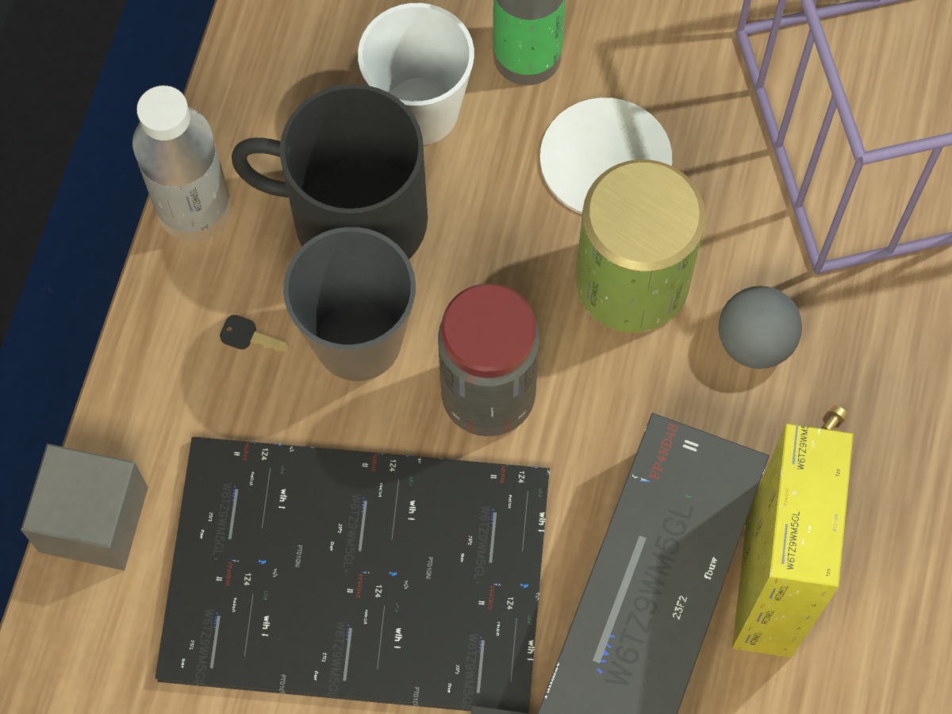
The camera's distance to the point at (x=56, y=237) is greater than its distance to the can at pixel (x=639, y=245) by 0.83 metres.
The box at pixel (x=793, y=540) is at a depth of 1.07 metres.
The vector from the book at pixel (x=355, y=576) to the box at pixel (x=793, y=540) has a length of 0.30 metres.
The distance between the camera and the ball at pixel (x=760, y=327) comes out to 1.25 metres.
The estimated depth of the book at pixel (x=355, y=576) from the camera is 1.24 metres.
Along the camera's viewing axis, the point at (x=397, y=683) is 1.21 metres out.
